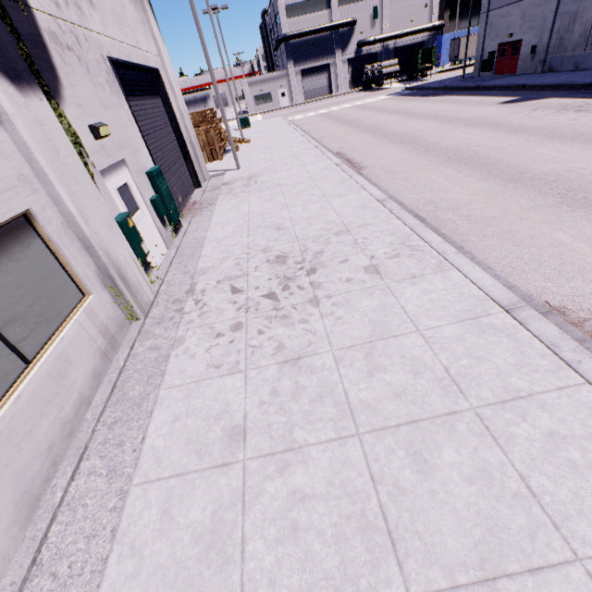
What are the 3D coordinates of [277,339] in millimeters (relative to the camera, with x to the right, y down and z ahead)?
(-293, 678, 4566)

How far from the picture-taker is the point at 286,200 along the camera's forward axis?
9.91 m

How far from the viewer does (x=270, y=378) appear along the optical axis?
398 centimetres

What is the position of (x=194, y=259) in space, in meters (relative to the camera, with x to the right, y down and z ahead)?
(-2.68, -0.97, 7.84)

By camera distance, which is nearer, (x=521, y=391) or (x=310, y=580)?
(x=310, y=580)

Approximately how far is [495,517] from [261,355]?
9.96 feet

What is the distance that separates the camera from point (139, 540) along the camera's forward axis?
2748mm

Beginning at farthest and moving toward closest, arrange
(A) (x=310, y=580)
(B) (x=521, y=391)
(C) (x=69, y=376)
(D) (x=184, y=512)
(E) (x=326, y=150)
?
(E) (x=326, y=150), (C) (x=69, y=376), (B) (x=521, y=391), (D) (x=184, y=512), (A) (x=310, y=580)

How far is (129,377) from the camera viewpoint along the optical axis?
4.71 m

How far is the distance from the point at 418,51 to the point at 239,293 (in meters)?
48.8

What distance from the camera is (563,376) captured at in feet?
10.6

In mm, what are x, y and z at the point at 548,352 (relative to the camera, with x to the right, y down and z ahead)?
(3005, 676, 3516)

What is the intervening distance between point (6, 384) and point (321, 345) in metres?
3.76

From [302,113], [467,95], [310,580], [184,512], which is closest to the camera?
[310,580]

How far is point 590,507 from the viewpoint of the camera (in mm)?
2350

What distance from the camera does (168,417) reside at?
3.79 m

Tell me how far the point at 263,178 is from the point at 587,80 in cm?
2041

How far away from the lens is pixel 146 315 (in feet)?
19.7

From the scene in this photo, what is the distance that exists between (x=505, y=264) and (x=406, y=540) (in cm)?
496

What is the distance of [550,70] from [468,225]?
90.9 feet

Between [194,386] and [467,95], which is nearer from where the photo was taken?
[194,386]

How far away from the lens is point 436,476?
2715 mm

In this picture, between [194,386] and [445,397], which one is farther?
[194,386]
